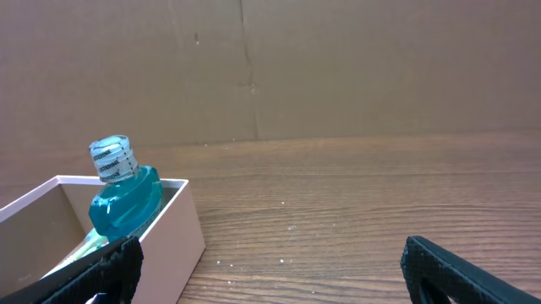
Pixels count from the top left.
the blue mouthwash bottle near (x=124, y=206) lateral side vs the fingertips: Left
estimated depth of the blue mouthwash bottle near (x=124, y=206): 237 mm
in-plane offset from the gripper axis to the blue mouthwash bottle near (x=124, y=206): 126 mm left, then 72 mm down
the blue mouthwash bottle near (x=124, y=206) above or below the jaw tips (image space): Above
